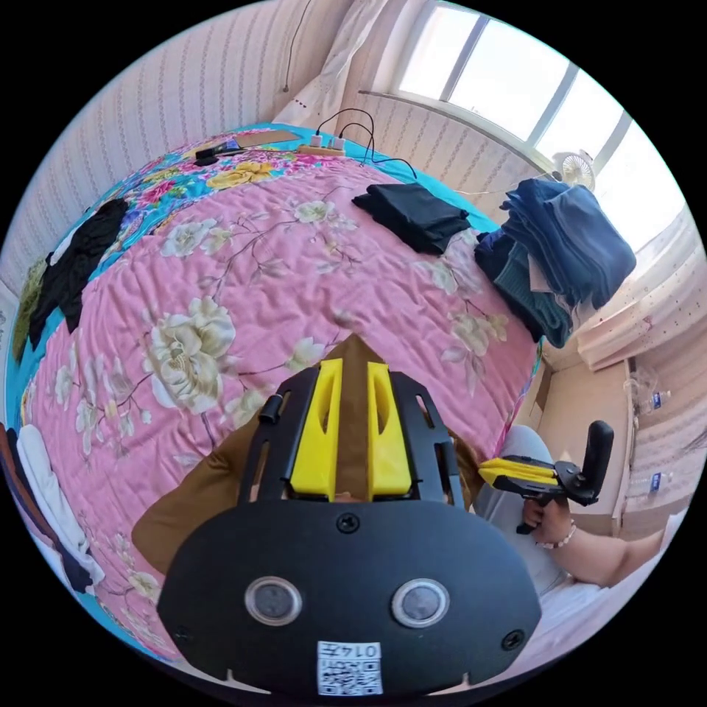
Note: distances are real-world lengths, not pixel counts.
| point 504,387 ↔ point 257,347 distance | 0.441 meters |
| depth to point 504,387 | 0.343 meters |
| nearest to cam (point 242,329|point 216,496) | point 216,496 |
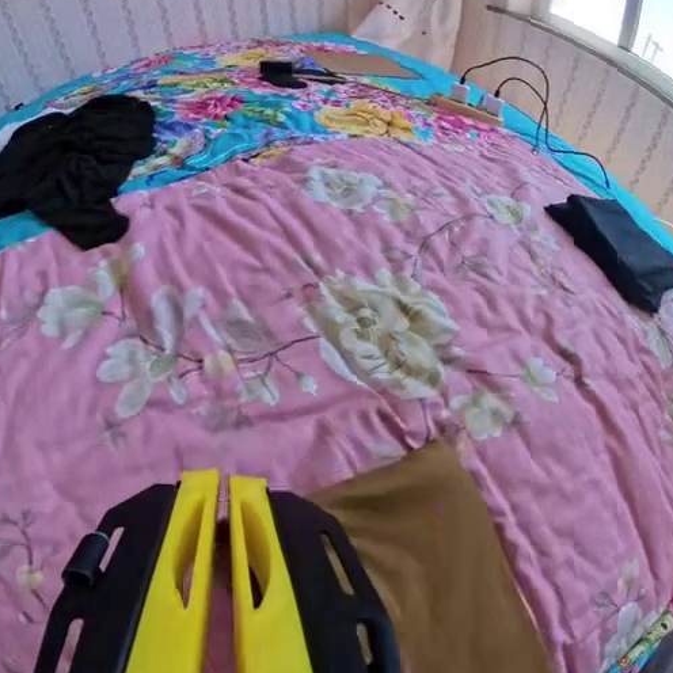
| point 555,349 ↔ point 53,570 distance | 0.615 meters |
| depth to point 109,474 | 0.294 meters |
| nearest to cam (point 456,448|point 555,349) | point 456,448 |
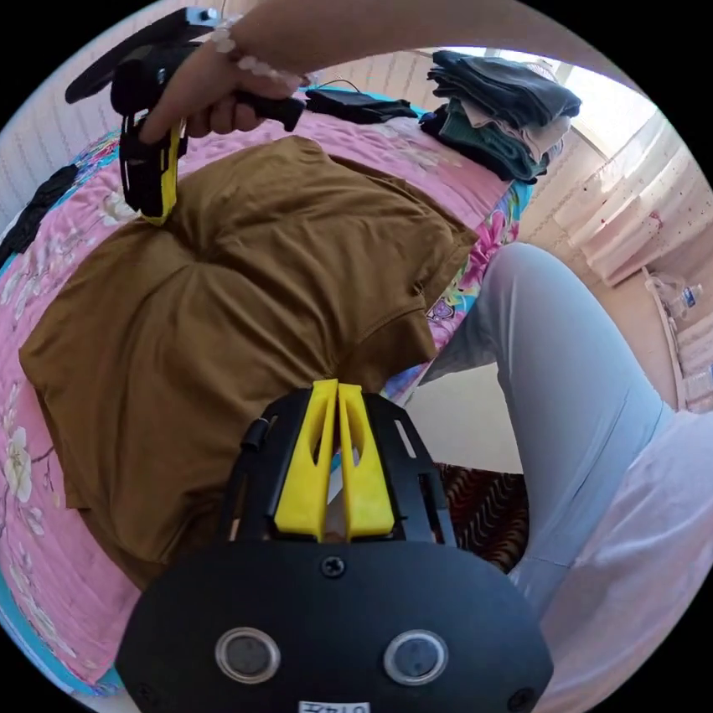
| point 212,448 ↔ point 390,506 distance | 0.126 meters |
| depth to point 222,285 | 0.169 meters |
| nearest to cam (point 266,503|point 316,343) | point 266,503 |
